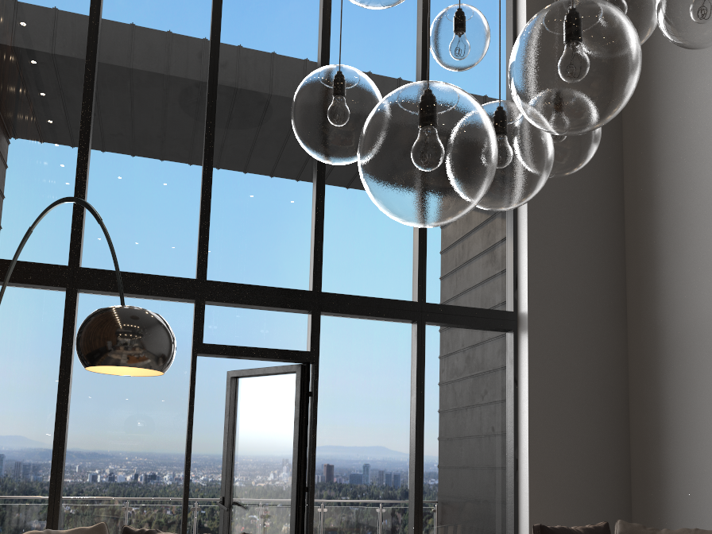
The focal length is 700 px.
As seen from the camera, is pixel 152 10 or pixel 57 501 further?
pixel 152 10

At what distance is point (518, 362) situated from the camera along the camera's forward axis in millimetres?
5644

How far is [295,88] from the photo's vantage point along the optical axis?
5836mm

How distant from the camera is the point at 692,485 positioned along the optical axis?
4863 mm

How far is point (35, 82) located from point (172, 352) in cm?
371

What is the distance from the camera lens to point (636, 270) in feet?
19.2

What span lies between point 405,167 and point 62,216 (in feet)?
14.6

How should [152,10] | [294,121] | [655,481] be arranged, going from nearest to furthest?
[294,121]
[655,481]
[152,10]

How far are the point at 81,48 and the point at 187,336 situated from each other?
7.33 feet

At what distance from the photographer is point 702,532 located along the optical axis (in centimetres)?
411

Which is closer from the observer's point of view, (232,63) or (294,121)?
(294,121)

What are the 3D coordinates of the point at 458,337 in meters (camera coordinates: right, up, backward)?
(0.84, -0.58, -5.68)

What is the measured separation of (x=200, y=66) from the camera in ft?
18.5

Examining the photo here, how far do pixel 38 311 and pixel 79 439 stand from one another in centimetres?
92

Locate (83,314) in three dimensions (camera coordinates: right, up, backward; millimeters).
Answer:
(-1898, -334, -4896)

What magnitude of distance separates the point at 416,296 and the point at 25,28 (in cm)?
343

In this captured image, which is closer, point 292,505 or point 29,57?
point 292,505

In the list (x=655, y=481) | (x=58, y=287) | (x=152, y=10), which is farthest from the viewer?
(x=152, y=10)

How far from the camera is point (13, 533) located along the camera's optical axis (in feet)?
14.4

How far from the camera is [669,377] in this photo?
5.28 m

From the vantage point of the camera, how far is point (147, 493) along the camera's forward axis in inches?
184

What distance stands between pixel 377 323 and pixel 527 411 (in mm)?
1383

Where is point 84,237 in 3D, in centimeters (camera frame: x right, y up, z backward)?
(-192, 19, -504)
